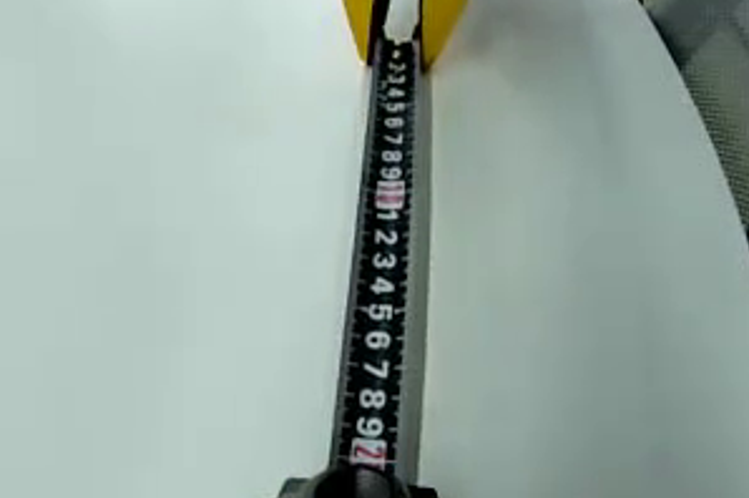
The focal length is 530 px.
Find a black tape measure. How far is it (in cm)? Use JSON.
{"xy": [383, 376], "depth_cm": 17.7}
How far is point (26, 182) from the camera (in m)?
0.24
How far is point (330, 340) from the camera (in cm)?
19.0
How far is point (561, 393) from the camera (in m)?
0.18
